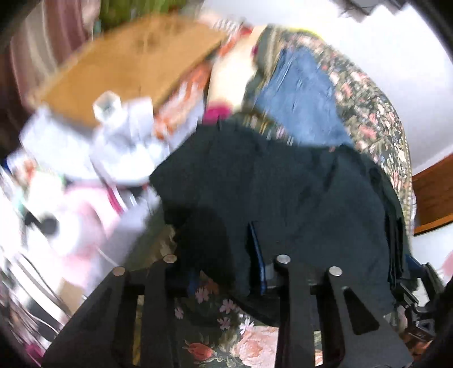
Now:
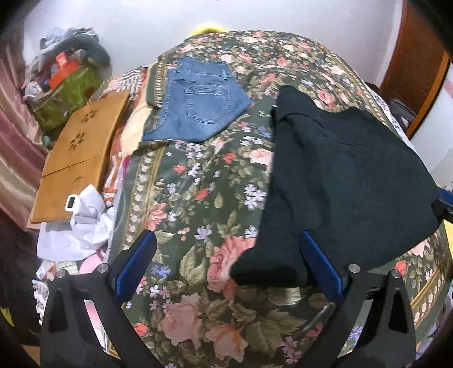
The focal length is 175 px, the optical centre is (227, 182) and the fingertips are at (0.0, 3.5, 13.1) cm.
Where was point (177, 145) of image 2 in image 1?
[280, 132]
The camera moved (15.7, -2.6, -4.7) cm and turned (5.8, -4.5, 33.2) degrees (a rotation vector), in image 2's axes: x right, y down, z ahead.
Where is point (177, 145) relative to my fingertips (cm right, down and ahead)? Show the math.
Match in image 1: (280, 132)
Lens distortion: small
Without the rotation = (280, 132) rotated by (-5.8, 4.5, -33.2) degrees = (262, 125)
Shift in x = 262 − 177 = 85 px
Pixels from centre = 262 − 227 = 35 px
Depth = (focal length × move right − pixels from centre × move ahead) / shift = (175 × 15.7 − 35 × (-4.7)) / 85 = (2747.5 − (-164.5)) / 85 = 2912 / 85 = 34.3 cm
Right of the camera ≈ -10.2 cm
Down from the camera ≈ -7.6 cm
Offset = (right, down, depth) − fingertips = (-10.2, -7.6, 34.3) − (0.0, 3.5, 13.1) = (-10.2, -11.1, 21.2) cm
Between the fingers? no
